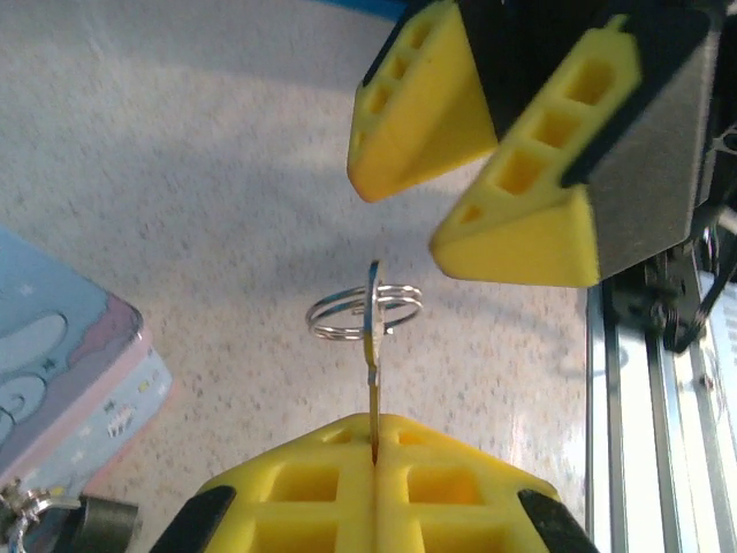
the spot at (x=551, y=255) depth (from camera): 102 millimeters
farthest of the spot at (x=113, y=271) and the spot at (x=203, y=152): The spot at (x=203, y=152)
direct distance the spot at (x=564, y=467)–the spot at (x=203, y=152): 350 millimeters
